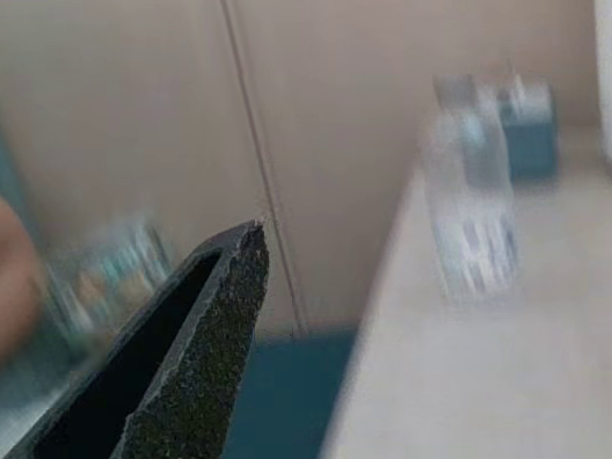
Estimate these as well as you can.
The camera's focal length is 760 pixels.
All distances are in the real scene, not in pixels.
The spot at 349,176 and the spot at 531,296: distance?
Around 60.5 centimetres.
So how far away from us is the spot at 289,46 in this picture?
Roughly 114.3 centimetres from the viewpoint.
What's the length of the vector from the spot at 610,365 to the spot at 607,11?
Roughly 50.2 centimetres in a straight line.
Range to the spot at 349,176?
It's roughly 120.9 centimetres from the lens.
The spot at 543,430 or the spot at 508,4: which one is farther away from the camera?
Farther: the spot at 508,4
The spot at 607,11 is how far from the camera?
I'd say 84.2 centimetres.
